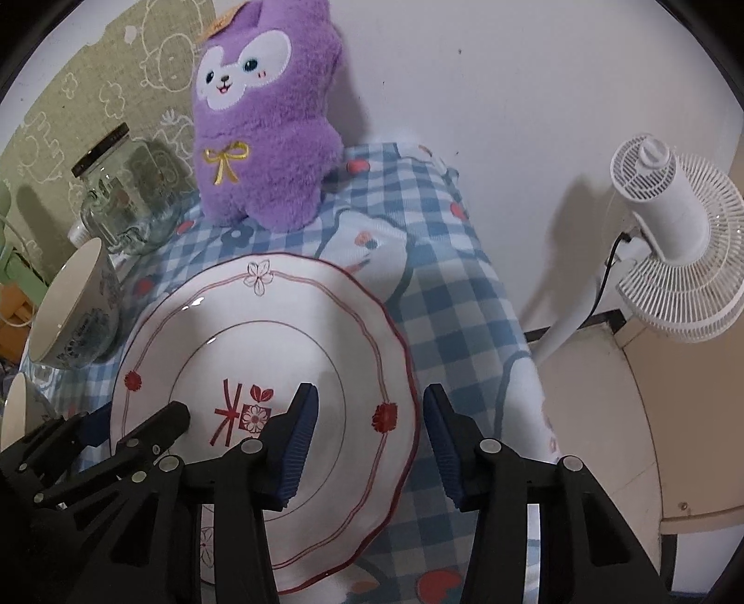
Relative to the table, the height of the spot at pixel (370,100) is 5.3 cm.
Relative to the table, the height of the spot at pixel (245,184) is 4.7 cm.
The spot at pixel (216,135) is 8.9 cm above the table.
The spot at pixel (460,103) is 4.2 cm above the table.
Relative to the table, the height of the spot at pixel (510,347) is 0.0 cm.
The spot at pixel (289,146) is 6.4 cm above the table.
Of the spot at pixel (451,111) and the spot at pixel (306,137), the spot at pixel (451,111) is lower.
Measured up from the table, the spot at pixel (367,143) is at 0.0 cm.
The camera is 13.7 cm above the table.
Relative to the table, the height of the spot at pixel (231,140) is 8.1 cm.
